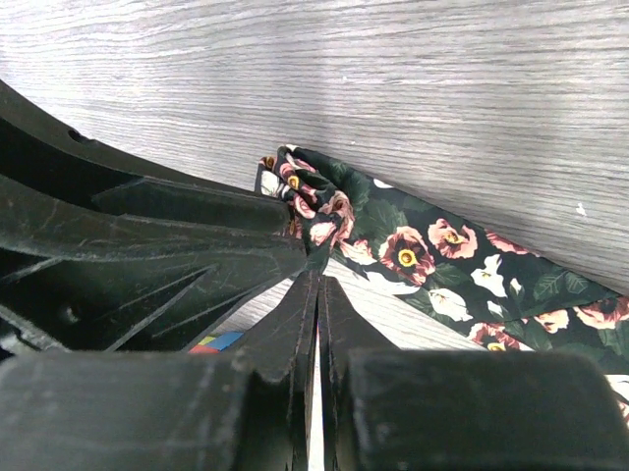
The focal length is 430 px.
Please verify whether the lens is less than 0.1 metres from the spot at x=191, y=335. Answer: no
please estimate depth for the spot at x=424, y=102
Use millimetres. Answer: 154 millimetres
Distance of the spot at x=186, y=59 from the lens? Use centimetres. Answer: 22 centimetres
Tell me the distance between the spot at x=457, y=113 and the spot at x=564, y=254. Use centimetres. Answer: 6 centimetres
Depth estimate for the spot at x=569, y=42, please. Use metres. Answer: 0.12 metres
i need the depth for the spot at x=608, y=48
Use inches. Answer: 5 inches
